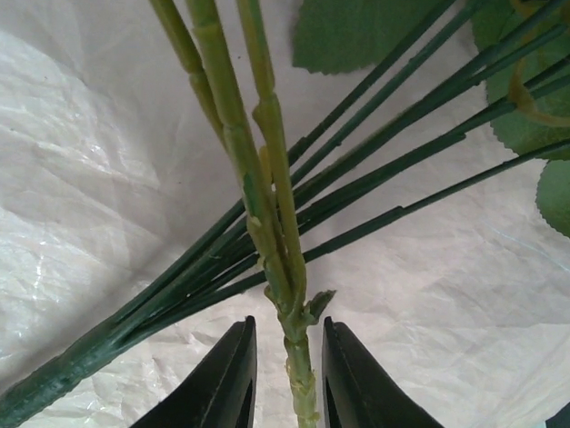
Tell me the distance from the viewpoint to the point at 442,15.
Roughly 8.9 centimetres.
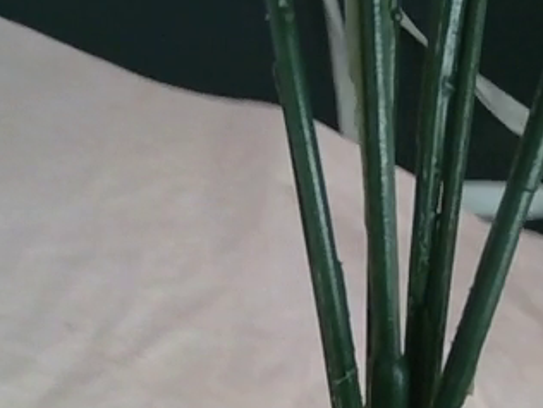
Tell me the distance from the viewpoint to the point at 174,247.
Roughly 40.6 centimetres.
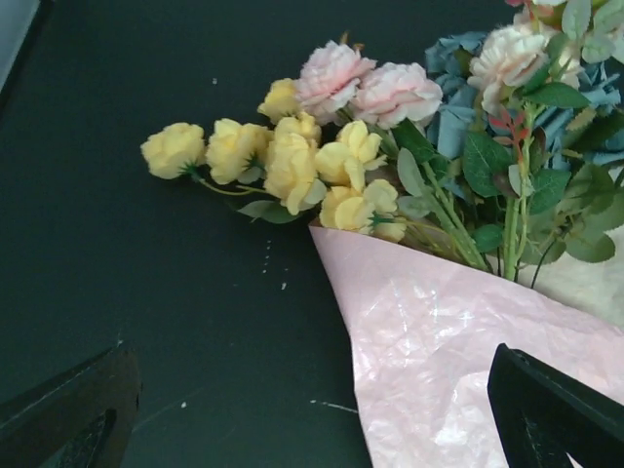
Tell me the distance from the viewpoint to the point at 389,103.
Roughly 27.9 centimetres.
